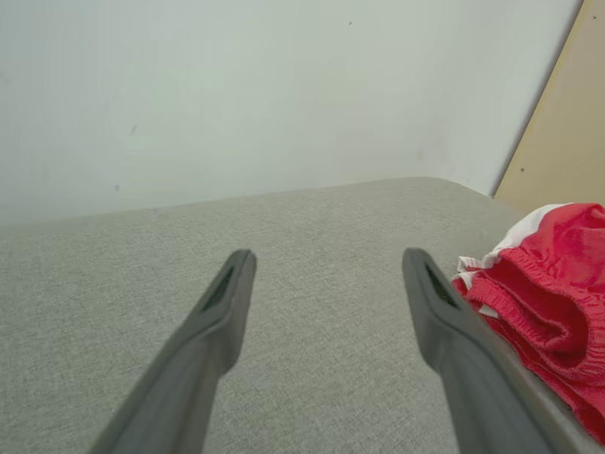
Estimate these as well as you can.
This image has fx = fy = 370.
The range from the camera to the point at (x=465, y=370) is 6.7 cm.
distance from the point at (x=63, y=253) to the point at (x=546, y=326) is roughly 34.8 cm
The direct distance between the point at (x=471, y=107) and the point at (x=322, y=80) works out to 58.9 cm.
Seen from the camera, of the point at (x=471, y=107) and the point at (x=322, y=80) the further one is the point at (x=471, y=107).
